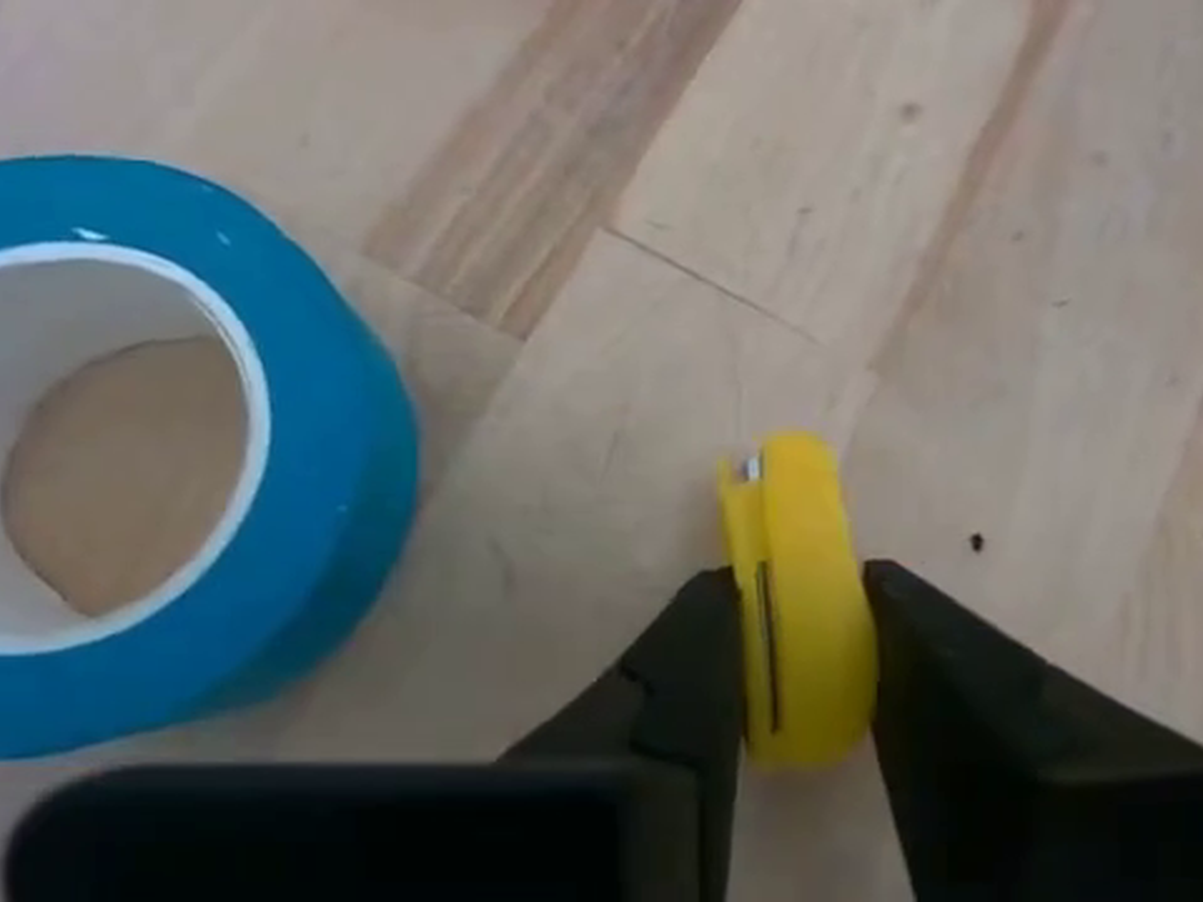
Question: Is the small yellow stapler remover wider than 1 in in width?
Answer: No

Question: Along the horizontal axis of the image, is the small yellow stapler remover left or right of the blue tape?
Answer: Right

Question: To drag the blue tape across to the small yellow stapler remover, does it go up or down in the image?
Answer: Down

